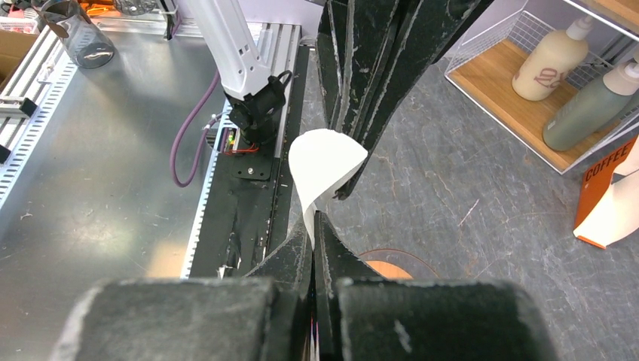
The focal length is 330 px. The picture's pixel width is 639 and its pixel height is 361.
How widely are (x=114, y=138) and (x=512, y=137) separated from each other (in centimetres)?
77.6

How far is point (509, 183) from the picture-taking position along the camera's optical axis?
592 mm

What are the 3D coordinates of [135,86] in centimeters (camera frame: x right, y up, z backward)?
(-38.5, 19.9, -67.9)

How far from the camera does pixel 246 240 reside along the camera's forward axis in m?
0.54

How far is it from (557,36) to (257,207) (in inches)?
23.86

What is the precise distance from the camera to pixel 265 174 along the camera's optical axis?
0.58 metres

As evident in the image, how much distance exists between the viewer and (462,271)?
521 mm

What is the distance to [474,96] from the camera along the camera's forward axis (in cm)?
67.4

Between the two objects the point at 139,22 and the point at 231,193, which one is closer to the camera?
the point at 231,193

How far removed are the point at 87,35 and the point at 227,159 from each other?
0.43 m

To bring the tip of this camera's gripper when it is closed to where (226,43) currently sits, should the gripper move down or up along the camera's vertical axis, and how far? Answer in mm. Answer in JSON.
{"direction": "up", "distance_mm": 195}

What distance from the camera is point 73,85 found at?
679 millimetres

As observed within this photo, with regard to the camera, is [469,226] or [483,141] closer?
[469,226]

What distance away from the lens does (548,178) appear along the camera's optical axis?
0.60m

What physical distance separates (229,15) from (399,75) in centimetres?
36.5

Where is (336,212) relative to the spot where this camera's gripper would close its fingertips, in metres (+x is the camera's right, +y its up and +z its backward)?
(0.034, -0.037, -0.414)

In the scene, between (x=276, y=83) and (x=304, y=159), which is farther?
(x=276, y=83)

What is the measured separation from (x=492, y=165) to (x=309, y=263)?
2.024 feet

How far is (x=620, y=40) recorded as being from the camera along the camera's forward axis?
60.4 cm

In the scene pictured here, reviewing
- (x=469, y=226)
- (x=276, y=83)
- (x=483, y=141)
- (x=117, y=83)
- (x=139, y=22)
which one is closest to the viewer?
(x=276, y=83)

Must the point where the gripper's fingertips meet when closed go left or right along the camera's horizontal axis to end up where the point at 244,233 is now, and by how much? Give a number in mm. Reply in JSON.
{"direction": "left", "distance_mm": 121}

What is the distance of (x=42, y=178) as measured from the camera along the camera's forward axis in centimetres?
58.3

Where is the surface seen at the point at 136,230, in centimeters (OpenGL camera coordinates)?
(-30.4, -8.3, -54.2)

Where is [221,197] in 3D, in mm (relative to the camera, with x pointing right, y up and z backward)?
(-170, -29, -569)

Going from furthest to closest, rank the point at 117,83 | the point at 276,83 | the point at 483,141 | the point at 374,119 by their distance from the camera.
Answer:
the point at 117,83, the point at 483,141, the point at 276,83, the point at 374,119

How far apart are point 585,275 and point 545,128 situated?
271 millimetres

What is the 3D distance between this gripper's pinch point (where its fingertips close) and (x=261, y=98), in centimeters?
38.4
